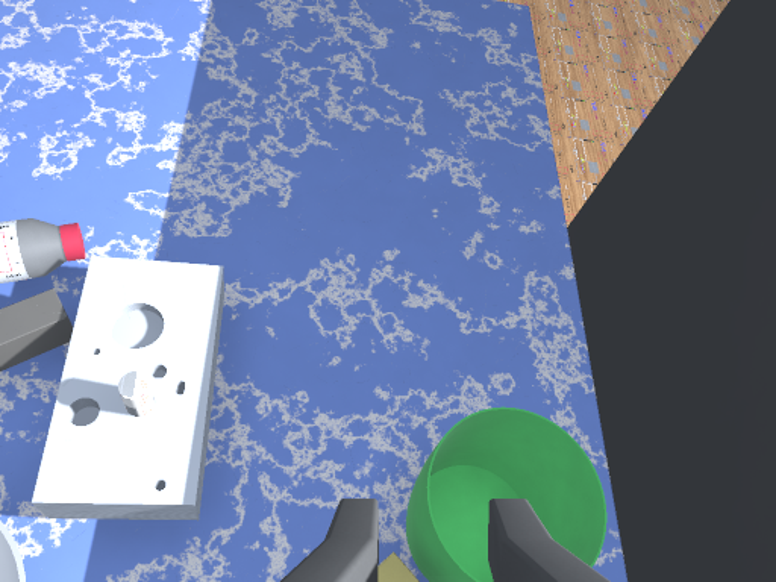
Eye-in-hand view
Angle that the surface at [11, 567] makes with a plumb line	59°
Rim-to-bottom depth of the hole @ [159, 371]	10 mm
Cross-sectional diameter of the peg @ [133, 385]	20 mm
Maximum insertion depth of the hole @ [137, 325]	11 mm
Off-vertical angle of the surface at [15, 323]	90°
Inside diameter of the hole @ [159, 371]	11 mm
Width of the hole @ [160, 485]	7 mm
